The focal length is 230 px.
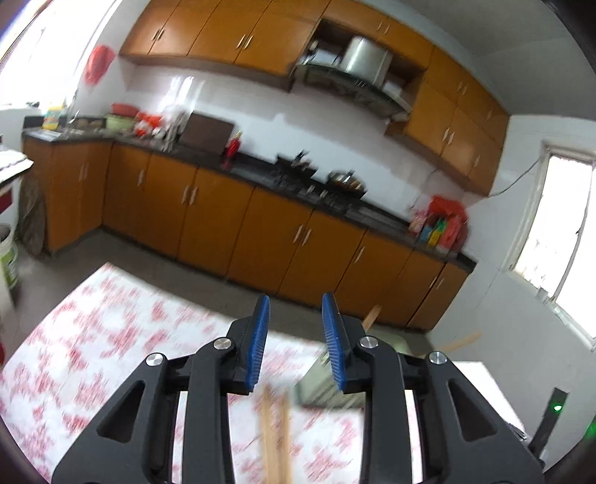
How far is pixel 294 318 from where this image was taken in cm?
147.4

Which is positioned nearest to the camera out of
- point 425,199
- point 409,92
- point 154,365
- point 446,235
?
point 154,365

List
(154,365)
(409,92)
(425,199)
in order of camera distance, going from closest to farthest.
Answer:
(154,365) → (409,92) → (425,199)

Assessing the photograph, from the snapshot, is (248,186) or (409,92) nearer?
(248,186)

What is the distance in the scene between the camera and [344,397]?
28.8 centimetres

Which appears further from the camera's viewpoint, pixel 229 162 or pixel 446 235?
pixel 446 235

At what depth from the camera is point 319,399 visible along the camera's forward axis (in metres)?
0.29

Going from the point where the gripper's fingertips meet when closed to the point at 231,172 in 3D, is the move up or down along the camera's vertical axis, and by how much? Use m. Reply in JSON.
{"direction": "up", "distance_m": 0.433}

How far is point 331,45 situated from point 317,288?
1981 mm

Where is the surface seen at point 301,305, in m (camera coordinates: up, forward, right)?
(-0.466, 1.642, 0.028)

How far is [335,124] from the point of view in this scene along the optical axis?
5.482ft

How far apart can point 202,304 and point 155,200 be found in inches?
28.84

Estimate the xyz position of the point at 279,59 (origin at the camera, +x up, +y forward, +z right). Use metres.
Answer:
(1.207, 1.159, -0.120)

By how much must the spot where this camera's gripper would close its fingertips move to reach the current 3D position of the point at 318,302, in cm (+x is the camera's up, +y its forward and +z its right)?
(-39.7, 146.8, 14.9)

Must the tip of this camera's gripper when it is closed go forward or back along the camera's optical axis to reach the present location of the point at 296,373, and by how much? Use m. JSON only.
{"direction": "forward", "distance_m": 0.228}

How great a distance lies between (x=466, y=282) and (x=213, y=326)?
206.0 cm

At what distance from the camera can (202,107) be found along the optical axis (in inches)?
61.37

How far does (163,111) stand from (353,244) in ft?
6.02

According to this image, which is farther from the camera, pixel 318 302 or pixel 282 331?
pixel 318 302

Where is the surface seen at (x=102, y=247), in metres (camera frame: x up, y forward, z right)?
(-0.041, 1.180, -1.360)

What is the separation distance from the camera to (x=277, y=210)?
4.400 feet

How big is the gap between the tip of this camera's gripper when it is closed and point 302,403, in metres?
0.27

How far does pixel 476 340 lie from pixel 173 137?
292.4 centimetres

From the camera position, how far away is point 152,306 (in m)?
0.35

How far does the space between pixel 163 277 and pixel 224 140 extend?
1.11 meters

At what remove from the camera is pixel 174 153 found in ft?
3.93

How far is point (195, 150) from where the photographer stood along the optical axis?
1487 mm
